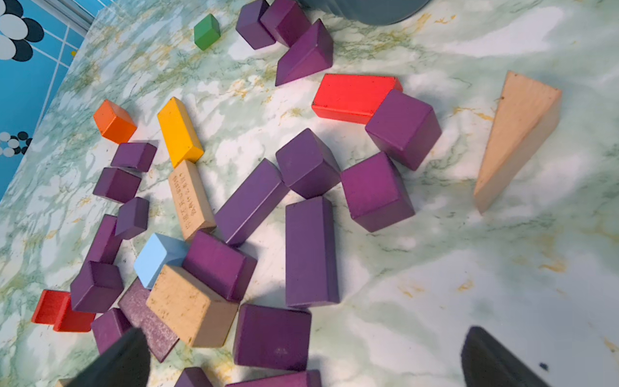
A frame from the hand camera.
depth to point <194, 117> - 33 cm
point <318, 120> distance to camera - 25 cm
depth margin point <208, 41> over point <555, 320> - 21 cm
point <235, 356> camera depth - 19 cm
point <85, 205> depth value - 38 cm
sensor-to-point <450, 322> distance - 17 cm
